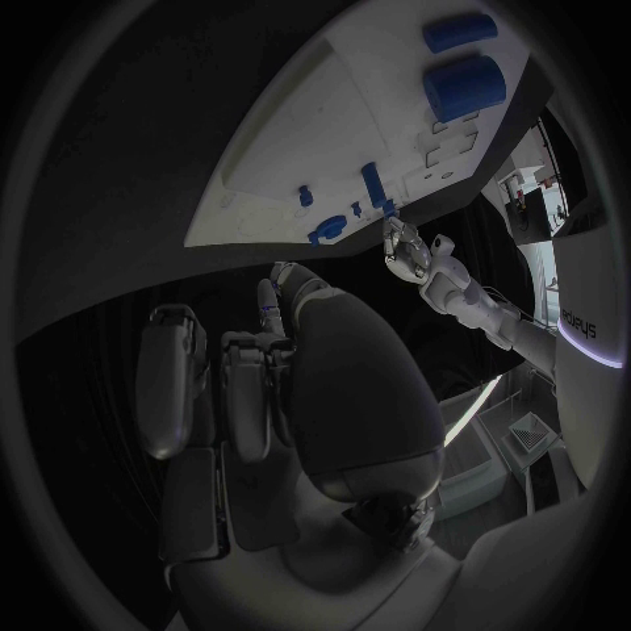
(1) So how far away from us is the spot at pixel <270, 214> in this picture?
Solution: The depth is 20 centimeters.
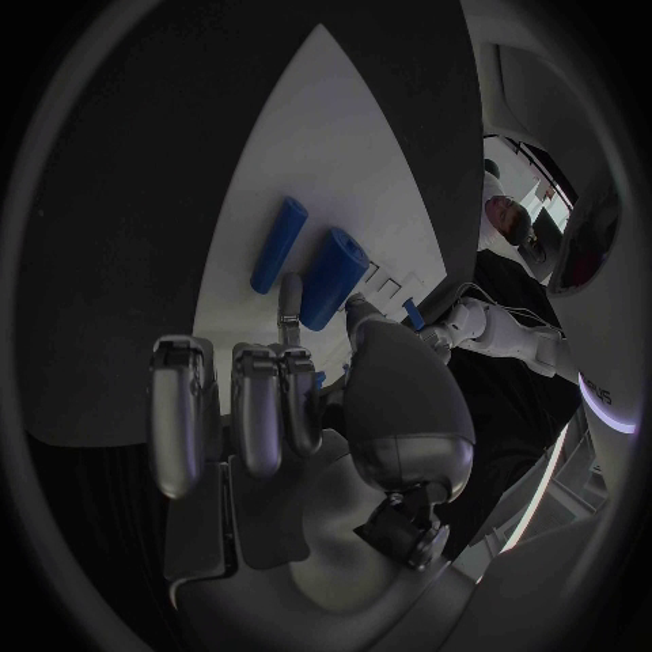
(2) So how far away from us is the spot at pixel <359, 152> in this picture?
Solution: The depth is 9 centimeters.
